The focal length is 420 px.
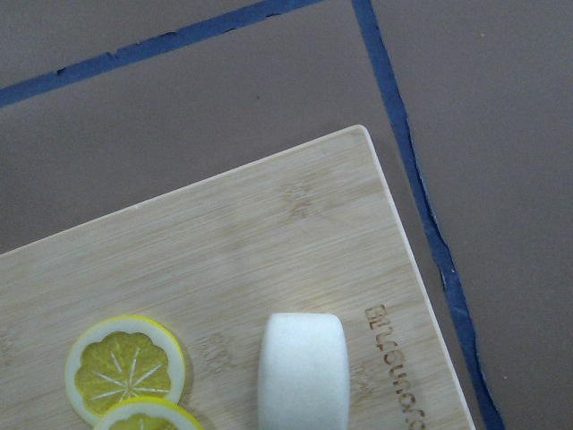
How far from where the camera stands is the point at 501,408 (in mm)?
208

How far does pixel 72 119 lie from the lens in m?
0.222

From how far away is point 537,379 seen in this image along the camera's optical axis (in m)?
0.208

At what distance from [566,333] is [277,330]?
0.487 ft

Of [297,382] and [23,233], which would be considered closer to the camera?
[297,382]

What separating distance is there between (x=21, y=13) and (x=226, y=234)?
166 mm

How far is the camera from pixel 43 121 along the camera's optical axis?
8.78 inches

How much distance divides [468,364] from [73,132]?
23.8cm

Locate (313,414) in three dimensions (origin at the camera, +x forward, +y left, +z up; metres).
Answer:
(0.160, -0.010, -0.076)

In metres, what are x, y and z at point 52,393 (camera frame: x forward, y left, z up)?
(0.207, 0.117, -0.088)

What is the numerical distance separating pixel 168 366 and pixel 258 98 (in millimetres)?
142

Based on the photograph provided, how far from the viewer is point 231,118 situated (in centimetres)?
21.9

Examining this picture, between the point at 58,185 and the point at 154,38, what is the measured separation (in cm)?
9.3

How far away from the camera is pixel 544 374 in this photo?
208mm

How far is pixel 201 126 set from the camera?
0.719 ft

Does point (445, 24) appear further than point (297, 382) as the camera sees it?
Yes

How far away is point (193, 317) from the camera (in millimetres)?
204

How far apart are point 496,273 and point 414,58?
0.386ft

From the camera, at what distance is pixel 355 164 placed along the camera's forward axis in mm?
201

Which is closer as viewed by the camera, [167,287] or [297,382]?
[297,382]

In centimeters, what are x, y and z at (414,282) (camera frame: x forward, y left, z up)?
(19.8, -6.0, -3.1)
